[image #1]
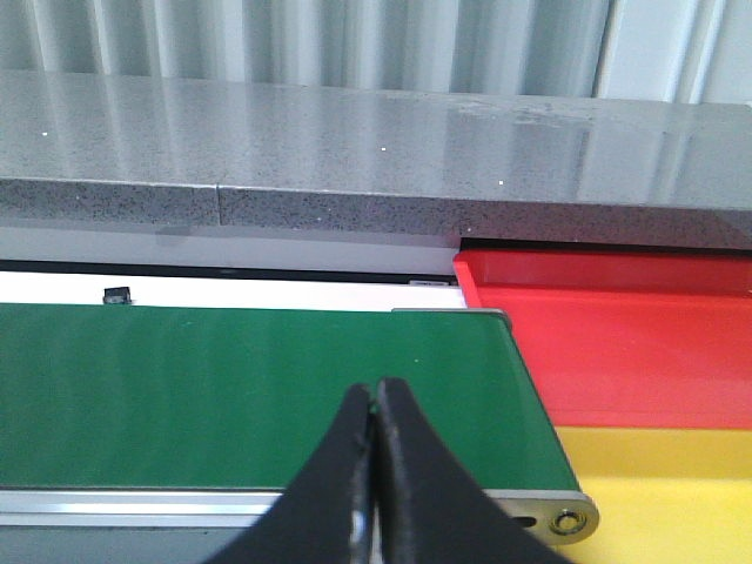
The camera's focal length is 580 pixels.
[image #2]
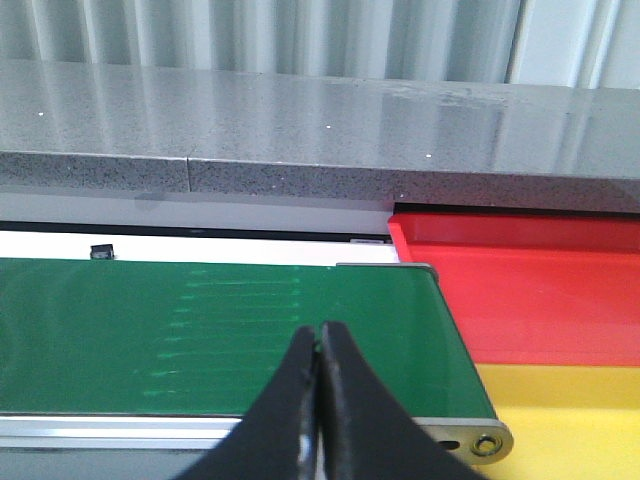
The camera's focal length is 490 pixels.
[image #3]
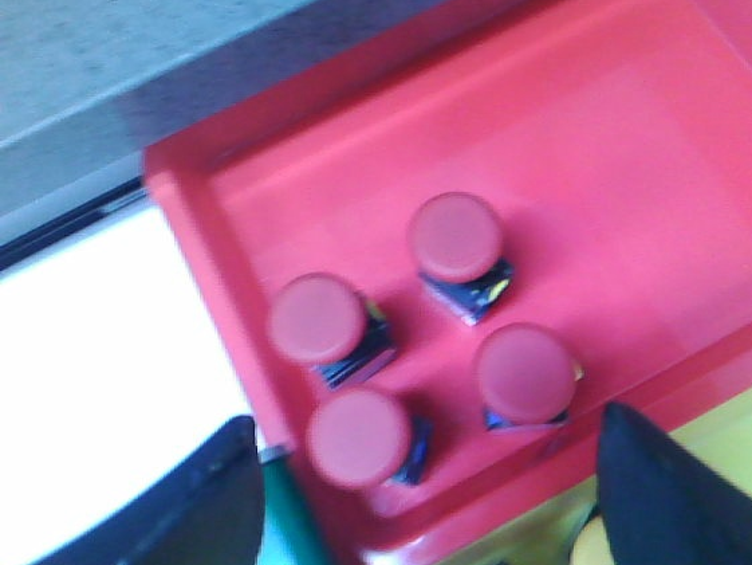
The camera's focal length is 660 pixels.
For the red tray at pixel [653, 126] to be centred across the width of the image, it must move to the left.
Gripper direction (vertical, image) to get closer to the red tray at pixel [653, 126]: up.
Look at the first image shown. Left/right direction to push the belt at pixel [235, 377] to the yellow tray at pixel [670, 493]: right.
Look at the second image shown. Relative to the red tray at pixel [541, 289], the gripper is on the left.
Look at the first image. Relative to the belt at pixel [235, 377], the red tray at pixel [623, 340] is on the right in the image.
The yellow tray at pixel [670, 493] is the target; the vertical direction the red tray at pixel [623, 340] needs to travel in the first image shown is down.
